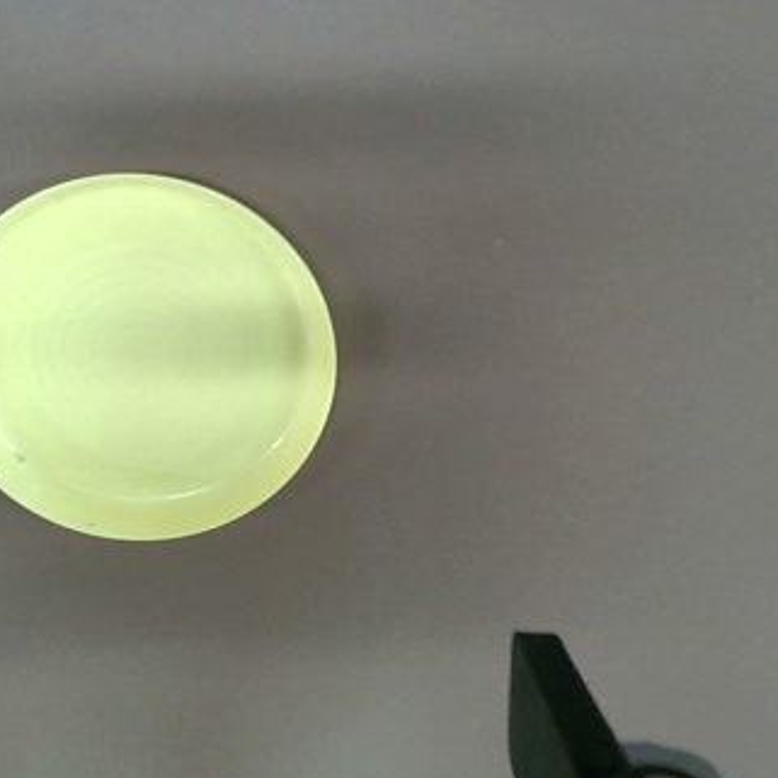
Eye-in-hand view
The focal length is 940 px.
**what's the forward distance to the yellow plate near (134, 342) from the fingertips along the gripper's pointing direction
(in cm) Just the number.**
28.8

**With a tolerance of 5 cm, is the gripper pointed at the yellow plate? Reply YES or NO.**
NO

